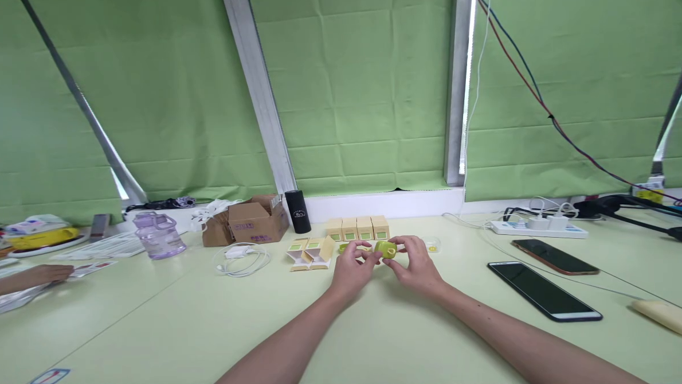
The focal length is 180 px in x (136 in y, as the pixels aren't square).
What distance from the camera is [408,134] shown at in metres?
0.777

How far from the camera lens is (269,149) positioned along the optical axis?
2.665 feet

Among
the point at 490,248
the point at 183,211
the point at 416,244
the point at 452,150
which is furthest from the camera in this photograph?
the point at 183,211

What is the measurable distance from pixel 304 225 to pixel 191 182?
0.682 metres

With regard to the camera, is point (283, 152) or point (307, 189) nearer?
point (283, 152)

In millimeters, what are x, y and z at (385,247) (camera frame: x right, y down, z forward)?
(96, 155, 381)

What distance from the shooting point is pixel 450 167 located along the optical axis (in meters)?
0.787

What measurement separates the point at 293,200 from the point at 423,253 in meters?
0.501

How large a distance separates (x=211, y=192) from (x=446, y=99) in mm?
1229

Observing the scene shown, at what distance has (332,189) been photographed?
89.1 cm

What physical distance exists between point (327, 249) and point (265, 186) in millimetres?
589

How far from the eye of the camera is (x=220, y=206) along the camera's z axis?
2.454ft

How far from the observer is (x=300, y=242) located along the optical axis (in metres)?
0.583

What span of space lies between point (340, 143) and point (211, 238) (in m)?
0.707

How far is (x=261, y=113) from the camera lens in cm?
76.4

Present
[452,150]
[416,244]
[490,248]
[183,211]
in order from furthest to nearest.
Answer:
1. [183,211]
2. [452,150]
3. [490,248]
4. [416,244]

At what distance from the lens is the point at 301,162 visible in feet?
2.817

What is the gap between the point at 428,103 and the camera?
710 mm

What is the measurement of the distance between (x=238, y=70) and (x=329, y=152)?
53.3 centimetres

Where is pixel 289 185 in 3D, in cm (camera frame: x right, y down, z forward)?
(-24.1, -3.7, 88.2)

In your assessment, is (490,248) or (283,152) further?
(283,152)

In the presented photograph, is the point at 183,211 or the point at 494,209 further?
the point at 183,211

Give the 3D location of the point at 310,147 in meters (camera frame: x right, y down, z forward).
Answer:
(-0.130, -0.259, 0.814)
